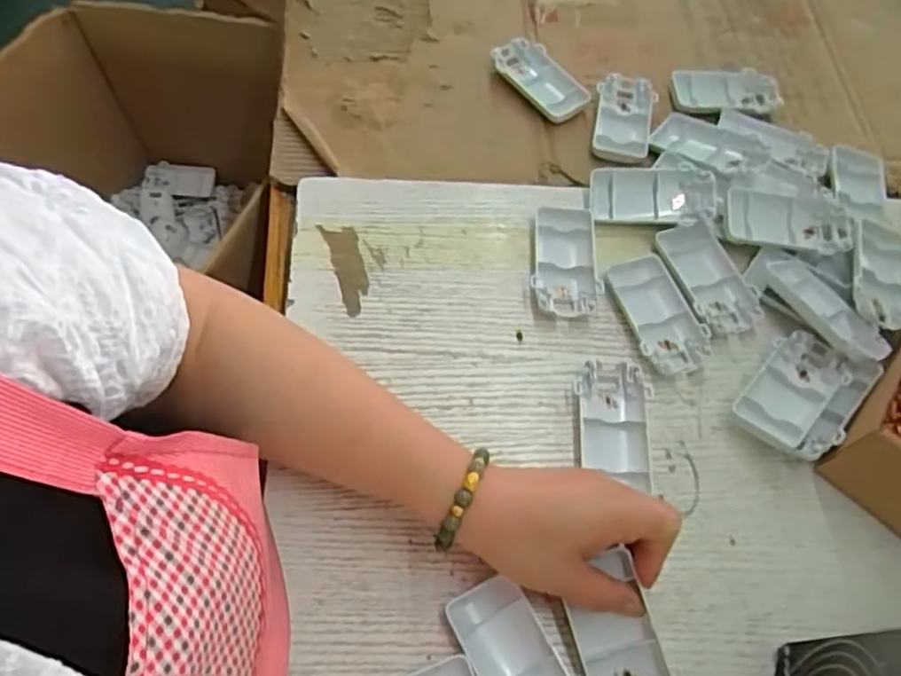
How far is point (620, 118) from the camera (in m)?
0.572
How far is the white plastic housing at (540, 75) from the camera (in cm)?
59.9
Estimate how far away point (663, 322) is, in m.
0.481
